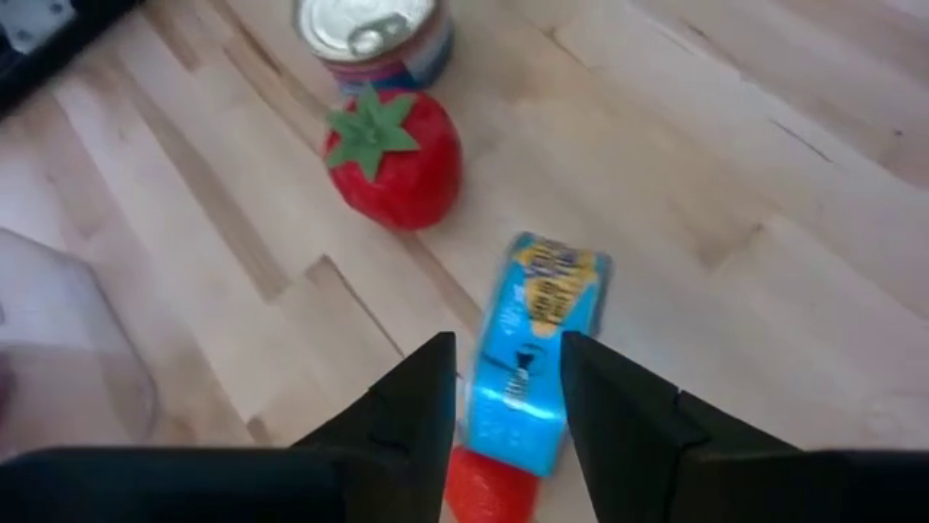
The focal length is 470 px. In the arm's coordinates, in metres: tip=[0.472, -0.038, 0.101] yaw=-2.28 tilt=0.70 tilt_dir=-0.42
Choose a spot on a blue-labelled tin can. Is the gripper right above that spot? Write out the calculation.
Blue-labelled tin can: at (530, 349)
Spot straight below the gripper: (527, 362)
Error right in the picture ≈ 0.002 m
Error up in the picture ≈ 0.004 m
Picture right, in the arm's axes = (cos(yaw), sin(yaw)) = (cos(-2.28), sin(-2.28)) = (-0.651, -0.759)
Picture up, in the arm's axes = (-sin(yaw), cos(yaw)) = (0.759, -0.651)
Move = error right · picture right + error up · picture up = 0.002 · (-0.651, -0.759) + 0.004 · (0.759, -0.651) = (0.002, -0.004) m
Target = tip + move = (0.472, -0.038) + (0.002, -0.004) = (0.474, -0.042) m
Length of the move = √(0.002² + (-0.004)²) = 0.004 m
Lined up (within 0.02 m)? 0.004 < 0.02, so yes
